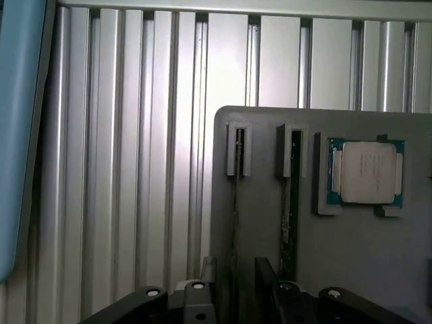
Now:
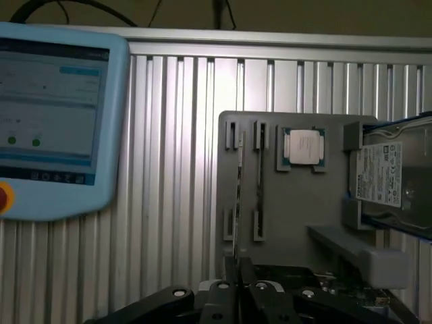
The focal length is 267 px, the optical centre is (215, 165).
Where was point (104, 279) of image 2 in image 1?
out of view
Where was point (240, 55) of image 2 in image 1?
[253, 10]
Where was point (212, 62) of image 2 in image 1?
[205, 20]
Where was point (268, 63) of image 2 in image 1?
[302, 24]
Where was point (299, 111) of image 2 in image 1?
[353, 106]
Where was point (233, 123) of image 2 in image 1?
[240, 128]
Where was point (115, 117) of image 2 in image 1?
[18, 115]
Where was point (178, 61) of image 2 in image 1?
[145, 17]
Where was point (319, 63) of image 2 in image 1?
[390, 24]
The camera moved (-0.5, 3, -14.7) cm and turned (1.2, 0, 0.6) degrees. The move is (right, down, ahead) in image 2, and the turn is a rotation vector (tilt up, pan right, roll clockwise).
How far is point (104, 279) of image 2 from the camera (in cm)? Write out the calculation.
In image 1: out of view, so can't triangulate
Estimated depth ≈ 33.9 cm
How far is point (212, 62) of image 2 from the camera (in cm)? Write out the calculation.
In image 1: (205, 20)
Lens distortion: small
Without the rotation = (205, 20) rotated by (-1.2, 0, -0.6) degrees = (204, 27)
Parallax in y = 27 - 62 = -35 px
Pixels from centre = 27 - 165 = -138 px
Depth = (focal length × move down - pixels from centre × move ahead) / parallax = (267 × 3 - (-138) × (-14.7)) / (-35) = (801 - 2028.6) / (-35) = -1227.6 / (-35) = 35.1 cm
